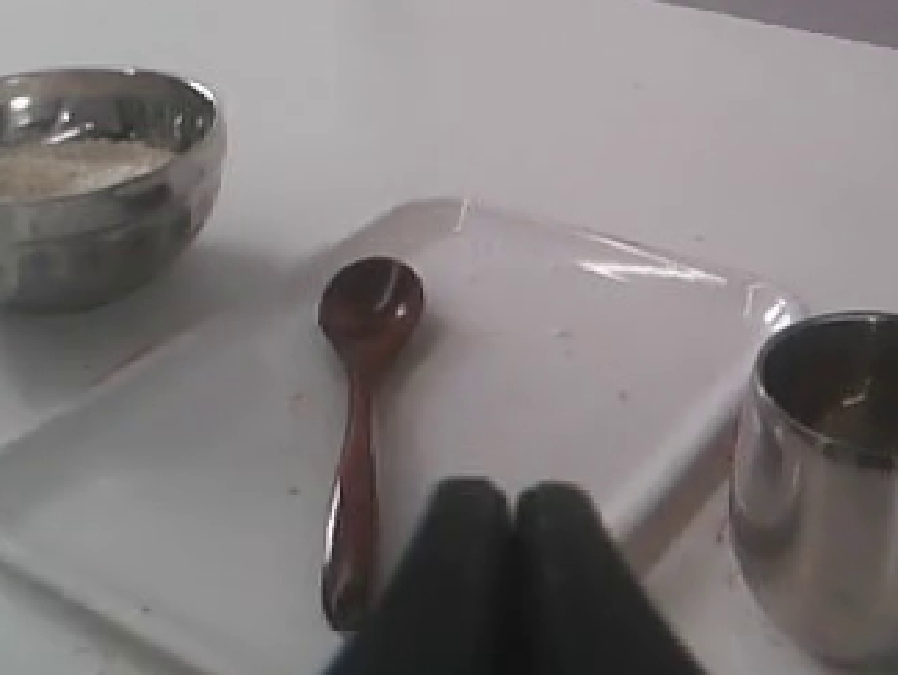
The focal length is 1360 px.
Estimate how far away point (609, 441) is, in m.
0.46
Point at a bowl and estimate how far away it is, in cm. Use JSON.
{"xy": [114, 145], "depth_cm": 57.7}
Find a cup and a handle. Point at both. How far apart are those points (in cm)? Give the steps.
Cup: pixel (882, 421), depth ≈ 39.4 cm
Handle: pixel (349, 554), depth ≈ 40.4 cm
Difference across the image ≈ 16.0 cm
Depth difference = 40.4 − 39.4 = 1.0 cm
Straight-line distance = √(difference across the image² + depth difference²) = √(16.0² + 1.0²) = 16.0 cm
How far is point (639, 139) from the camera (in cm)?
68.8
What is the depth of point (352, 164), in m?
0.67
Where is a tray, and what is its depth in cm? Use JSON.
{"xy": [576, 358], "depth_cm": 50.8}
